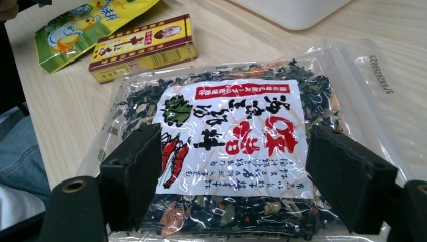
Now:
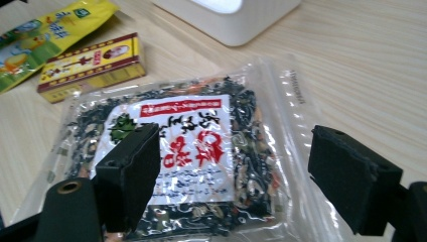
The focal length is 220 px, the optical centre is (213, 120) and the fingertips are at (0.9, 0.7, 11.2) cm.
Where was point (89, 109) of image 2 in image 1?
[139, 89]
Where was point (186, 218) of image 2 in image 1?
[256, 213]
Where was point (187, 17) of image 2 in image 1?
[242, 1]
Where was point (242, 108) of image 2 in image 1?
[314, 94]
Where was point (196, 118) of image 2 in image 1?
[262, 103]
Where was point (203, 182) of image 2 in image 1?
[275, 173]
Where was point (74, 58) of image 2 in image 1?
[124, 39]
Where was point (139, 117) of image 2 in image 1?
[195, 99]
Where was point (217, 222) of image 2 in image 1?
[295, 221]
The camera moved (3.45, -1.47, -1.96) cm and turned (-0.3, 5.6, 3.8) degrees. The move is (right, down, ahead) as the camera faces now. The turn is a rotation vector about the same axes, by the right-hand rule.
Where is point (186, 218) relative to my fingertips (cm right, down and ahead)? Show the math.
Match in image 1: (256, 213)
Lens distortion: small
Without the rotation = (256, 213) rotated by (0.3, -5.6, -3.8) degrees = (240, 208)
Shift in x = 240 - 186 = 54 px
Pixels from centre = 240 - 213 = 27 px
Depth = (focal length * move right - pixels from centre * move ahead) / shift = (220 * 3.45 - 27 * (-1.96)) / 54 = (759 - (-52.92)) / 54 = 811.92 / 54 = 15.0 cm
Right of the camera = (x - centre x) * depth / focal length = (186 - 213) * 15.0 / 220 = -1.8 cm
Down from the camera = (y - centre y) * depth / focal length = (218 - 120) * 15.0 / 220 = 6.7 cm
From the fingertips = (right, down, depth) - fingertips = (-1.8, 6.7, 15.0) - (0.9, 0.7, 11.2) = (-2.7, 6.0, 3.8) cm
Would the fingertips close on that exact spot? no
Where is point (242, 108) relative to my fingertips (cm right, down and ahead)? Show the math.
Match in image 1: (314, 94)
Lens distortion: small
Without the rotation = (314, 94) rotated by (0.3, -5.6, -3.8) degrees = (287, 88)
Shift in x = 287 - 242 = 45 px
Pixels from centre = 287 - 213 = 74 px
Depth = (focal length * move right - pixels from centre * move ahead) / shift = (220 * 3.45 - 74 * (-1.96)) / 45 = (759 - (-145.04)) / 45 = 904.04 / 45 = 20.1 cm
Right of the camera = (x - centre x) * depth / focal length = (242 - 213) * 20.1 / 220 = 2.6 cm
Down from the camera = (y - centre y) * depth / focal length = (108 - 120) * 20.1 / 220 = -1.1 cm
From the fingertips = (right, down, depth) - fingertips = (2.6, -1.1, 20.1) - (0.9, 0.7, 11.2) = (1.7, -1.8, 8.9) cm
Would the fingertips close on that exact spot? no
